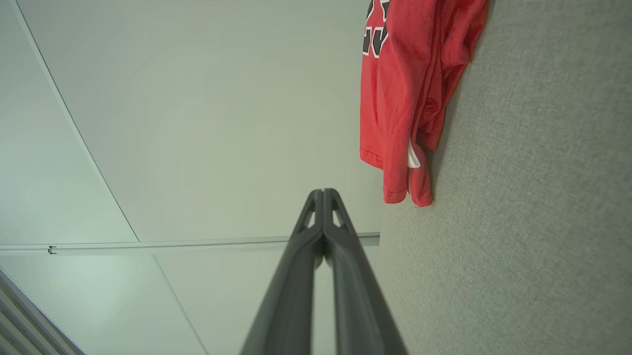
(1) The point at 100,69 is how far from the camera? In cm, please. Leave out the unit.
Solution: 60.4
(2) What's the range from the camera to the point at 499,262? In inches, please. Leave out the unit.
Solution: 6.0
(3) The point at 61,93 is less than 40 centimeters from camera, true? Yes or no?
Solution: No
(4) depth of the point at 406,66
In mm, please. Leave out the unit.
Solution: 193
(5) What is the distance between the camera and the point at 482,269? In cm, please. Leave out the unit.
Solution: 16.9
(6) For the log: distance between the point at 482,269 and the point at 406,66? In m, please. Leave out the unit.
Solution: 0.162
